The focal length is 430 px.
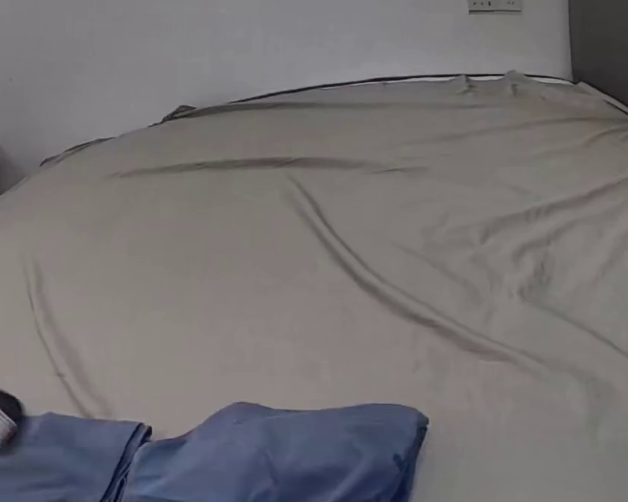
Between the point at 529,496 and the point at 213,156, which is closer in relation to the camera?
the point at 529,496

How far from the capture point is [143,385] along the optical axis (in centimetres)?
38.3

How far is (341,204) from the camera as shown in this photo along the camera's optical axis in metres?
0.611

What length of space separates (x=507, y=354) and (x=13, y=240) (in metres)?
1.013

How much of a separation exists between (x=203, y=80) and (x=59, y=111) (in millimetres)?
615

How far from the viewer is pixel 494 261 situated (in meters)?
0.448

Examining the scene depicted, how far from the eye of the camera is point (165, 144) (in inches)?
44.40

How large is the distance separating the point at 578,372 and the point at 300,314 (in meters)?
0.269

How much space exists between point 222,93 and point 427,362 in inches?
52.04

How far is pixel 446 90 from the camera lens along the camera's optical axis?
42.83 inches

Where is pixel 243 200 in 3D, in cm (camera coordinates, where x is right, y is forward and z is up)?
(-11.1, 68.4, 8.3)

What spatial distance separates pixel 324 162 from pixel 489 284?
415mm

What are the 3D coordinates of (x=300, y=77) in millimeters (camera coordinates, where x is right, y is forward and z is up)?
(-40, 1377, 583)

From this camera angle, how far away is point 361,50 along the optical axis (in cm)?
130.5

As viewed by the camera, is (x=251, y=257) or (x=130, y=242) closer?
(x=251, y=257)

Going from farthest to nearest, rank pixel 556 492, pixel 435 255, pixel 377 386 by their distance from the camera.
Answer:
pixel 435 255
pixel 377 386
pixel 556 492

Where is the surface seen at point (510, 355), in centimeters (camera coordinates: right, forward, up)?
(17.0, 33.6, -8.3)

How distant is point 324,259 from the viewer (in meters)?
0.503

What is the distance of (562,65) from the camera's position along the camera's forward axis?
1215 mm

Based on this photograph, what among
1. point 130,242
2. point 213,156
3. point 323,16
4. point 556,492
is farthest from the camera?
point 323,16

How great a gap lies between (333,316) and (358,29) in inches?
45.57

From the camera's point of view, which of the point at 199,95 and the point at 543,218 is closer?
the point at 543,218

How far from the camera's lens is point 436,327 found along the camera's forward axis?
37.9 centimetres
